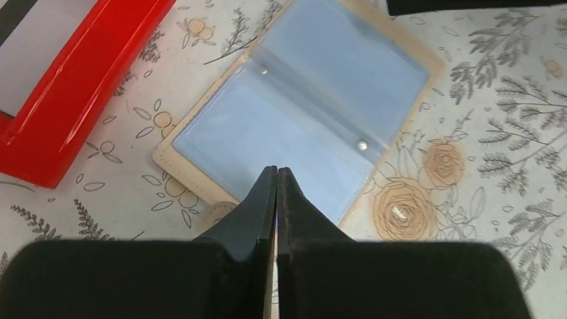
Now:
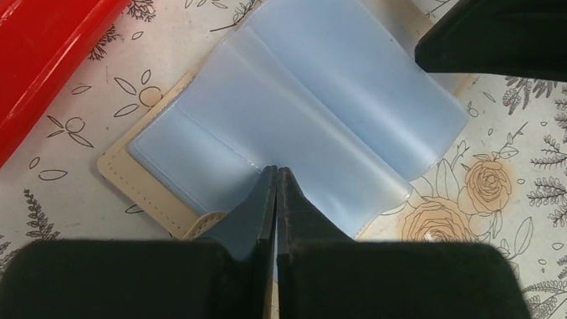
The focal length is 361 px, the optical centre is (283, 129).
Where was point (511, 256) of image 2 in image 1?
[468, 220]
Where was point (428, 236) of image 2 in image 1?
[395, 210]
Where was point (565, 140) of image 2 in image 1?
[507, 121]
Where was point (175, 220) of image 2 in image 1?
[190, 213]
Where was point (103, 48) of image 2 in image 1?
[122, 86]
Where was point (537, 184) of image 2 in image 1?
[485, 159]
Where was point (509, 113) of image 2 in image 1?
[456, 103]
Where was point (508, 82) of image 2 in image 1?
[453, 78]
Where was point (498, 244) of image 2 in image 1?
[455, 212]
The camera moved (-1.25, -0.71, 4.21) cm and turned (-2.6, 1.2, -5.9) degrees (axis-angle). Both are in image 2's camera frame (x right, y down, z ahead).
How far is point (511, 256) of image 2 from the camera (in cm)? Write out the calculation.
Same point in image 1: (468, 220)
Lens distortion: small
Without the rotation = (468, 220) rotated by (2.6, -1.2, 5.9) degrees = (447, 220)
Disparity in x = 447 - 511 = -64 px
Pixels from centre = 447 - 283 = 164 px
Depth = (focal length * move right - pixels from centre * move ahead) / disparity = (361 * (-1.25) - 164 * 4.21) / (-64) = (-451.25 - 690.44) / (-64) = -1141.69 / (-64) = 17.8 cm
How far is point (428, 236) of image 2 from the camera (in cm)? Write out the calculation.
Same point in image 1: (395, 210)
Lens distortion: small
Without the rotation = (395, 210) rotated by (2.6, -1.2, 5.9) degrees = (378, 203)
Disparity in x = 378 - 428 = -50 px
Pixels from centre = 378 - 283 = 95 px
Depth = (focal length * move right - pixels from centre * move ahead) / disparity = (361 * (-1.25) - 95 * 4.21) / (-50) = (-451.25 - 399.95) / (-50) = -851.2 / (-50) = 17.0 cm
